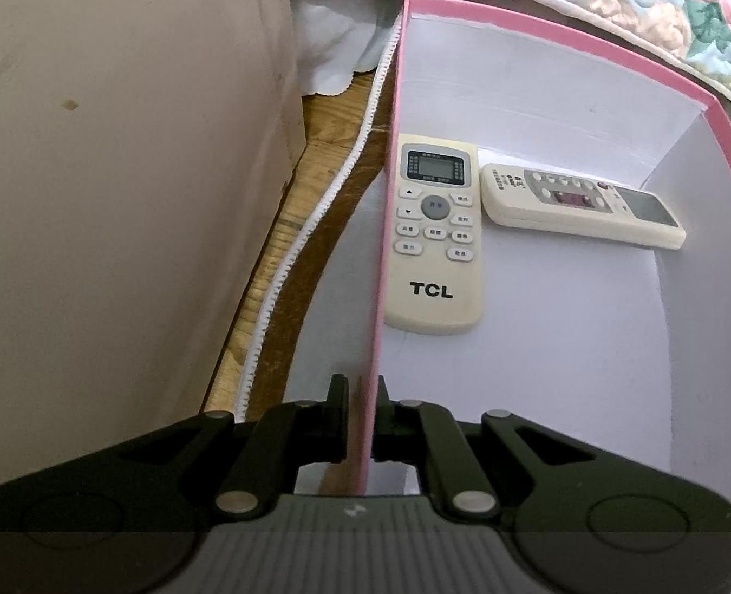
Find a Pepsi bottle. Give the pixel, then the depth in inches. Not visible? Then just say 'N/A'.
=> N/A
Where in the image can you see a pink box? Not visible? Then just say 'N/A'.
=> (645, 74)
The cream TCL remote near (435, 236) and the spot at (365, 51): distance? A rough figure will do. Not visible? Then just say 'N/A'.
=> About 6 inches
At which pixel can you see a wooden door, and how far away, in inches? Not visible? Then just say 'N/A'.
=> N/A
